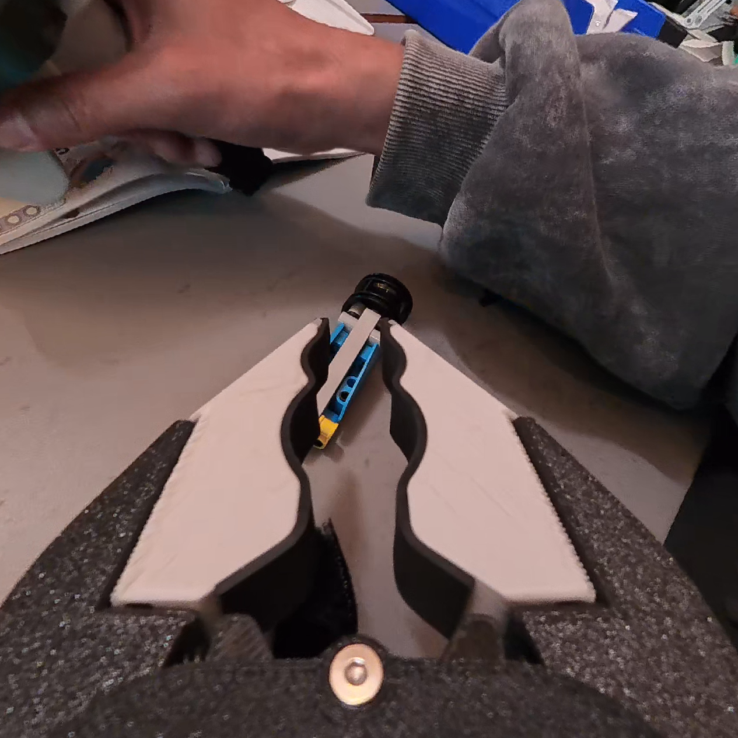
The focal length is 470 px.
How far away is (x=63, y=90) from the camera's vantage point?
16.5 cm

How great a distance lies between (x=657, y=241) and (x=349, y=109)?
0.484 feet

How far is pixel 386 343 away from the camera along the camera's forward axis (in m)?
0.135

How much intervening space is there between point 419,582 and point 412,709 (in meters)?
0.026

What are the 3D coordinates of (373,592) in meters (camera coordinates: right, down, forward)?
(0.001, 0.081, 0.170)

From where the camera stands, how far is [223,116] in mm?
188

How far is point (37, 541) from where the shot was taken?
14.5 cm

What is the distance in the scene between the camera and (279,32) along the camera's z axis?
18.6cm

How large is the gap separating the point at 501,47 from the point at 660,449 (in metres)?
0.221

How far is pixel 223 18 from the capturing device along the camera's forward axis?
0.176m

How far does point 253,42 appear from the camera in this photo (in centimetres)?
18.1

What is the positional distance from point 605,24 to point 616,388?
51.2 centimetres

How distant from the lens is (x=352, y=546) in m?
0.177

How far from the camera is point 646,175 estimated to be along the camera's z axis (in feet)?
0.664

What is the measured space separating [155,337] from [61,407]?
0.152ft

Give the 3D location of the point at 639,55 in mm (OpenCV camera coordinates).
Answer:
(111, -129, 196)

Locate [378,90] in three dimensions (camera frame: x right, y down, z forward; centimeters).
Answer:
(0.4, -11.6, 19.7)
